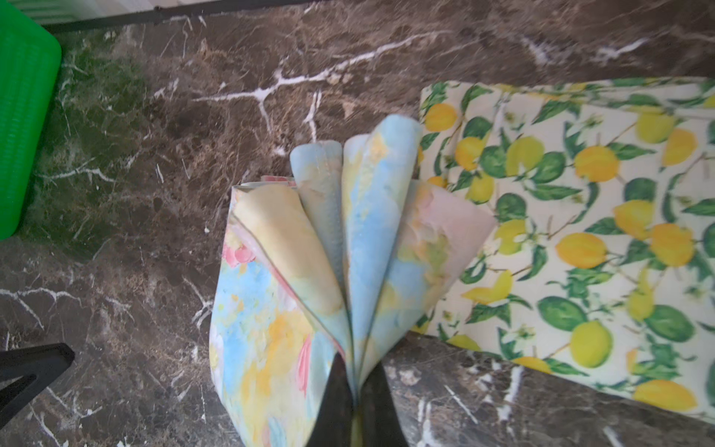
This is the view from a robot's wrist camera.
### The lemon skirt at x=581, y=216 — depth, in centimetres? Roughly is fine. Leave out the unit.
15

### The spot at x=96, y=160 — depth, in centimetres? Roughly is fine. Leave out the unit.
35

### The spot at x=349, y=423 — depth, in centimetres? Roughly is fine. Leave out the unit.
6

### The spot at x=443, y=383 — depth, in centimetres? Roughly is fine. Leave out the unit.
19

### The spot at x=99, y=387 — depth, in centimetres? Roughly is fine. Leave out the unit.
30

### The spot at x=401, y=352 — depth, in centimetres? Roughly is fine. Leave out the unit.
20

